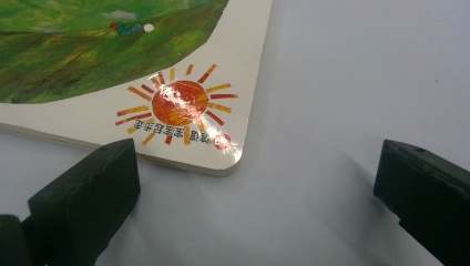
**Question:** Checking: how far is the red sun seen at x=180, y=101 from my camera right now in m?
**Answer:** 0.11 m

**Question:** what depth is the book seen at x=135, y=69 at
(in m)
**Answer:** 0.12 m

